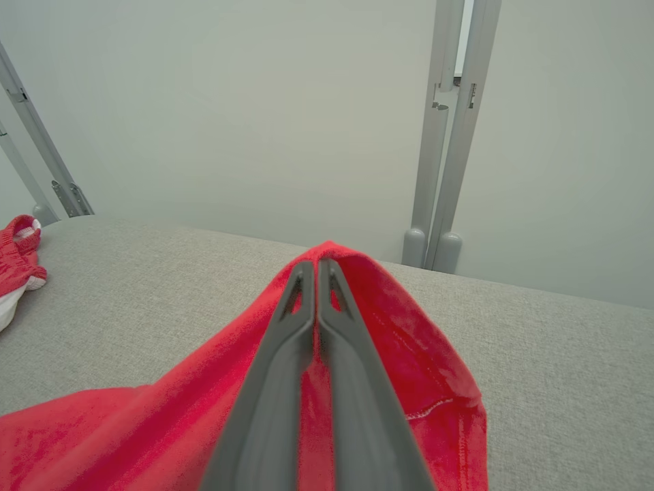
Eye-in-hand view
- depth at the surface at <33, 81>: 29 inches
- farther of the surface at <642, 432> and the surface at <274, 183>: the surface at <274, 183>
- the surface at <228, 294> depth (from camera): 14 inches
